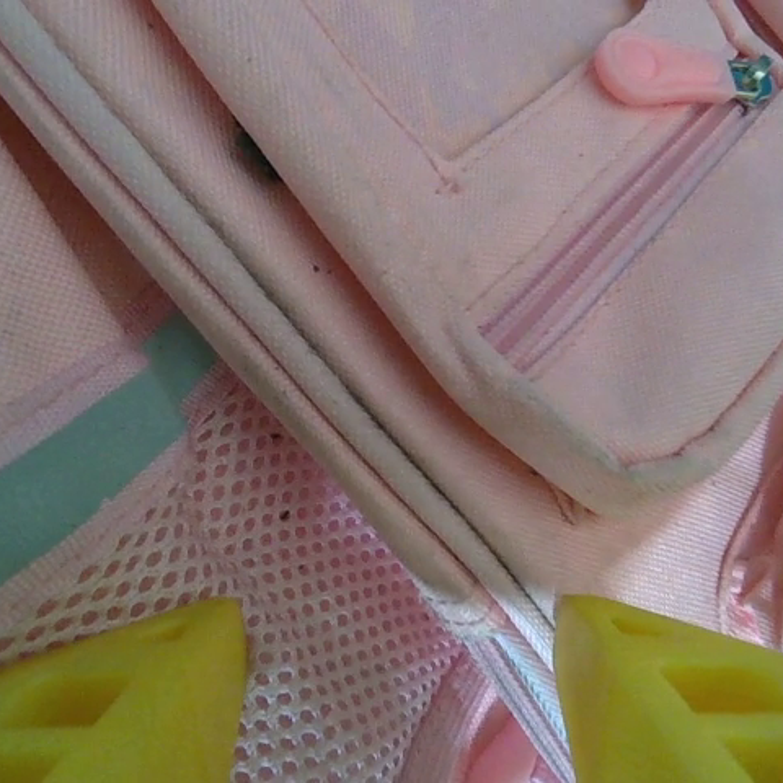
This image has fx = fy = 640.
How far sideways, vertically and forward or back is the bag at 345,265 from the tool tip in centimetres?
left by 0.7 cm, up by 5.0 cm, forward by 1.6 cm
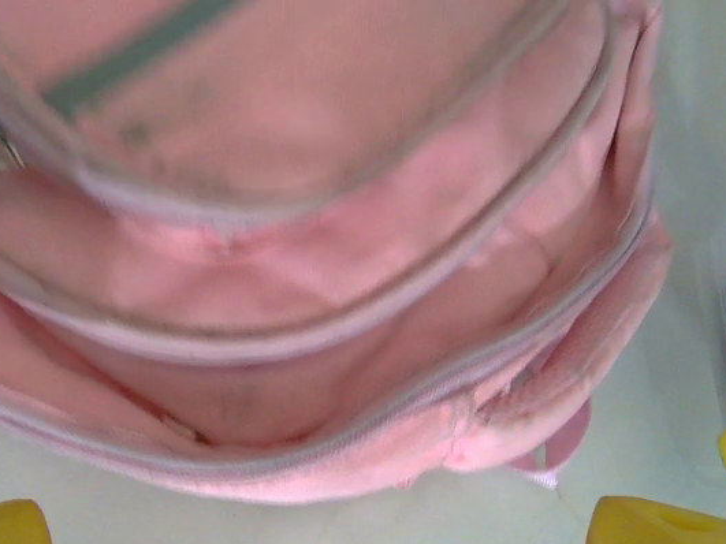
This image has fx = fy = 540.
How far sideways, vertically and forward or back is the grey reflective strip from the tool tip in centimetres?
left by 5.6 cm, up by 6.8 cm, forward by 7.0 cm
